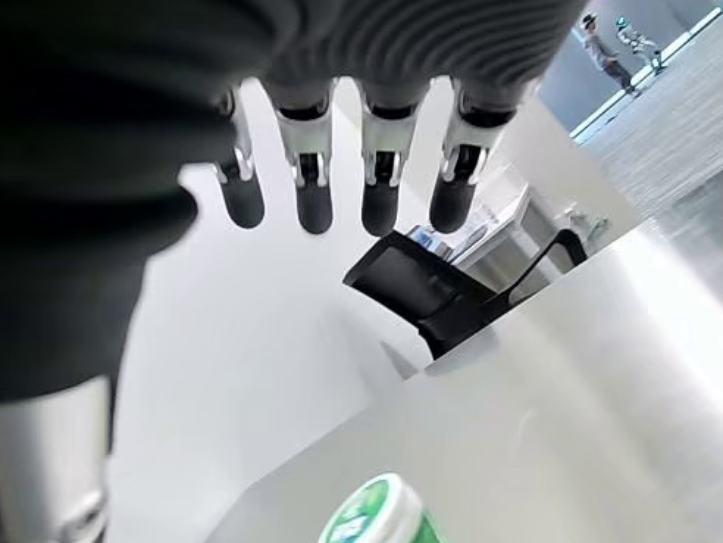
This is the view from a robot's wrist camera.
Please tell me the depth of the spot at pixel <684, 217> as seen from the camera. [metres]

Around 0.478 m.

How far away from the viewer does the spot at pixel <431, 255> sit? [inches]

Around 48.9 in.

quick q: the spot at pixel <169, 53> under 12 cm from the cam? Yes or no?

Yes.

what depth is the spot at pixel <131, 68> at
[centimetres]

Around 4.8 cm.

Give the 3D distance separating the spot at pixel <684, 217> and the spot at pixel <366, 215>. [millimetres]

Around 419 mm.

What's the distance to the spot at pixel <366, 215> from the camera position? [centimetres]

Around 20.3 cm.

